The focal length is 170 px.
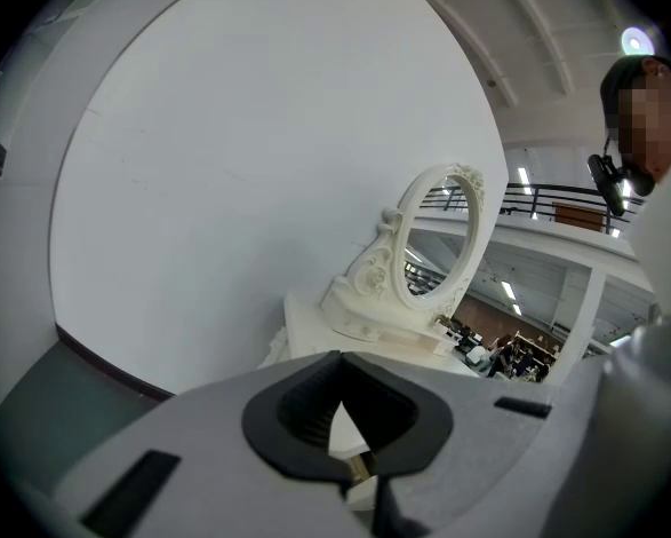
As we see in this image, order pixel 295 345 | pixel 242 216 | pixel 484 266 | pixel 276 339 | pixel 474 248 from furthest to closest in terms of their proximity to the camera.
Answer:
pixel 484 266, pixel 474 248, pixel 276 339, pixel 242 216, pixel 295 345

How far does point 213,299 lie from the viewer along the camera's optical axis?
443 millimetres

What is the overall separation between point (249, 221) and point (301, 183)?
175mm

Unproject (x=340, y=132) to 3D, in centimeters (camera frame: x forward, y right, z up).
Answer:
(43.2, 1.1, 40.8)

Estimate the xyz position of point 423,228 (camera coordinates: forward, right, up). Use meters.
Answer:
(3.634, 2.024, 0.940)

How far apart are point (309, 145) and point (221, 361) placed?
2.431 feet

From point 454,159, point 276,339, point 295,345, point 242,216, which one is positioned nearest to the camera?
point 295,345

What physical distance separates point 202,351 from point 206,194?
49.1cm

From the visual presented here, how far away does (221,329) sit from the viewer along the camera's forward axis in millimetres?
472

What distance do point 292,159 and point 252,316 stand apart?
1.563 feet

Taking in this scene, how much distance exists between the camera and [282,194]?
0.440 m

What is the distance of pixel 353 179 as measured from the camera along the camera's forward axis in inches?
19.49

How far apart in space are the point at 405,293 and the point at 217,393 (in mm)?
677

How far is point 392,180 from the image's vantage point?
538 mm

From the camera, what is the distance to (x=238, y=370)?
52.5cm

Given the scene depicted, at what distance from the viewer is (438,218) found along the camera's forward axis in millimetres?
3328

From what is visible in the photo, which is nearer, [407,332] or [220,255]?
[220,255]

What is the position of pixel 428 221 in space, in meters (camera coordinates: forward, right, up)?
(3.553, 2.109, 1.089)

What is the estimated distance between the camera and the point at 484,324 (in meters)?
4.453

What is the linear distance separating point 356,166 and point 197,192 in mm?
456

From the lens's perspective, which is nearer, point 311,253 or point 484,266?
point 311,253

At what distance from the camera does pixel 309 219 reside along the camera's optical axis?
488 millimetres

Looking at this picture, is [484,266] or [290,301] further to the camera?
[484,266]
